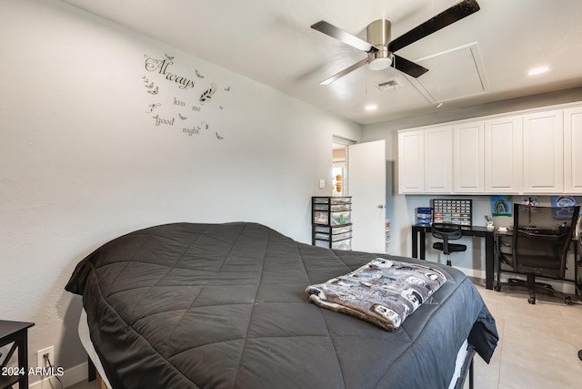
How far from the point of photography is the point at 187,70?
2287 millimetres

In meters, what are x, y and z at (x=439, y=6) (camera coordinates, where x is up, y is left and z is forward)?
(1.24, -0.98, 1.72)

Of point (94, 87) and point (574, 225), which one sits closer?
point (94, 87)

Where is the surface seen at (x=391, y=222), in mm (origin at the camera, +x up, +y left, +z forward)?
(-489, -1743, 4520)

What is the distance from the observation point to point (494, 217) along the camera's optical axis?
362cm

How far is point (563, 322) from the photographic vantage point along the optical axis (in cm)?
248

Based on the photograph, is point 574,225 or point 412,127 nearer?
point 574,225

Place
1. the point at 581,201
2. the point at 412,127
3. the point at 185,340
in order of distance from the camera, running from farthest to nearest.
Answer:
the point at 412,127 → the point at 581,201 → the point at 185,340

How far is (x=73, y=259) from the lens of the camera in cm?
169

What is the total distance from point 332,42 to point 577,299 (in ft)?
13.0

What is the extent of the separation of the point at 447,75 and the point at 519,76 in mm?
773

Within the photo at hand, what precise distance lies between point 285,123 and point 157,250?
2158 millimetres

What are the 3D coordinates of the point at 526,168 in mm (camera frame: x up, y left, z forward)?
(324, -2901, 3203)

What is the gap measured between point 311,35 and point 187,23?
924 mm

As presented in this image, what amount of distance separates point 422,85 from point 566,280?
117 inches

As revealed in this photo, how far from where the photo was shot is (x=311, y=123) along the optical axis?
3650 mm

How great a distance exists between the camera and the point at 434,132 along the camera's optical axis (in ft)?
12.6

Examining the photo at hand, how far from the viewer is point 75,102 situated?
1.71 m

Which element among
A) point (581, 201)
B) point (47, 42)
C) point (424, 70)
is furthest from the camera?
point (581, 201)

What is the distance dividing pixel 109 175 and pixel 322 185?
8.67 feet

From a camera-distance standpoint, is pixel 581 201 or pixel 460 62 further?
pixel 581 201

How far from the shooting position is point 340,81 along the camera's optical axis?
9.39 feet

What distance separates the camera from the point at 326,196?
3715mm
